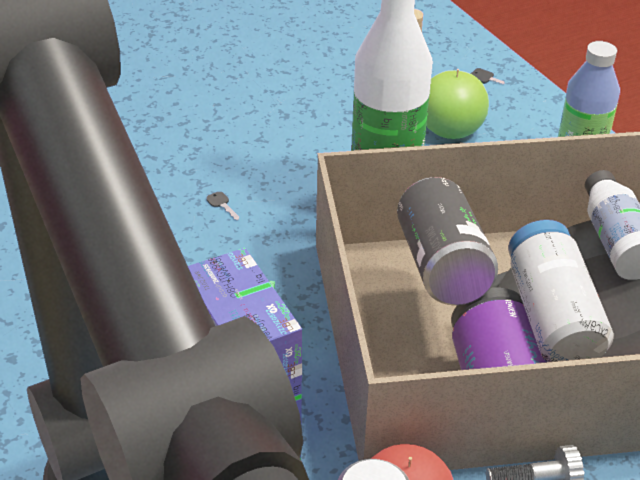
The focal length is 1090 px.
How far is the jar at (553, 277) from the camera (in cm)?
98.5
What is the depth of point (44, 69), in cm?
58.9
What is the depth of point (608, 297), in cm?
101.2
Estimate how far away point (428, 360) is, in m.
1.014
